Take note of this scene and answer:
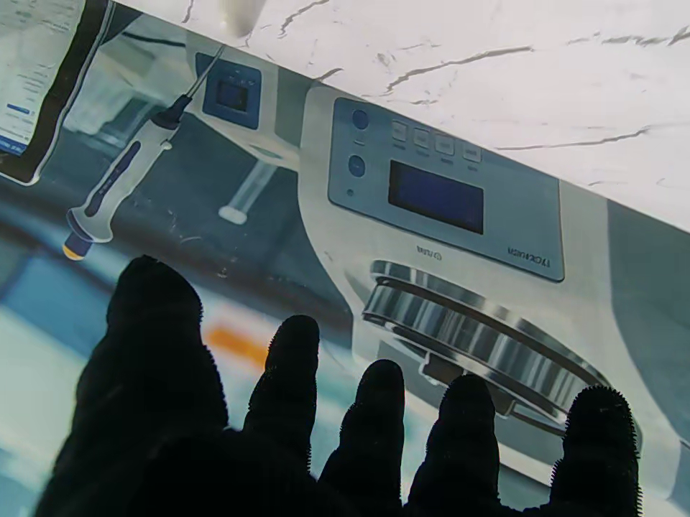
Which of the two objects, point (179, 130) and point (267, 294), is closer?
point (267, 294)

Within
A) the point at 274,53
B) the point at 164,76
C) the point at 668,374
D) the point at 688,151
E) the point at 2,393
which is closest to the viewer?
the point at 688,151

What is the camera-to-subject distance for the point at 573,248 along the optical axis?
1.557 feet

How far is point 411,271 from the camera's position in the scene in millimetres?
491

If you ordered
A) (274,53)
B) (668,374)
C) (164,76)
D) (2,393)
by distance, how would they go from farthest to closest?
1. (164,76)
2. (2,393)
3. (668,374)
4. (274,53)

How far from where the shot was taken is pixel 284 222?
0.516 meters

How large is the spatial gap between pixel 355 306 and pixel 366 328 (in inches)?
1.21

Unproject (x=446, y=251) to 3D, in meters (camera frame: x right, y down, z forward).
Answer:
(0.129, -0.008, 0.492)

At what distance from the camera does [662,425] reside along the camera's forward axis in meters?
0.424

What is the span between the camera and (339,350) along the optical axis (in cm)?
47.5

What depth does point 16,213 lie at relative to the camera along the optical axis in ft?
1.816

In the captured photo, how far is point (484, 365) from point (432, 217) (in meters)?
0.193

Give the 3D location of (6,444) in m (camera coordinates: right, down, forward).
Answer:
(-0.413, 0.227, 0.482)

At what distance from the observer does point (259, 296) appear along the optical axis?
496mm

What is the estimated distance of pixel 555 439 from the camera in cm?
43.7

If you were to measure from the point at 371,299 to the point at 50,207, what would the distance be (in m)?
0.452

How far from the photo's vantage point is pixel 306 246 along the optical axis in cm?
50.7

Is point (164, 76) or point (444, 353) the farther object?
point (164, 76)

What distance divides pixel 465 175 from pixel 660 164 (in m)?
0.297

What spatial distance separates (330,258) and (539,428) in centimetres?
32.0

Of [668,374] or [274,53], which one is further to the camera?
[668,374]

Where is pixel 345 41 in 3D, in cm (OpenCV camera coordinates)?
(0.1, -14.4, 26.4)

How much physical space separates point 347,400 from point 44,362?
15.10 inches
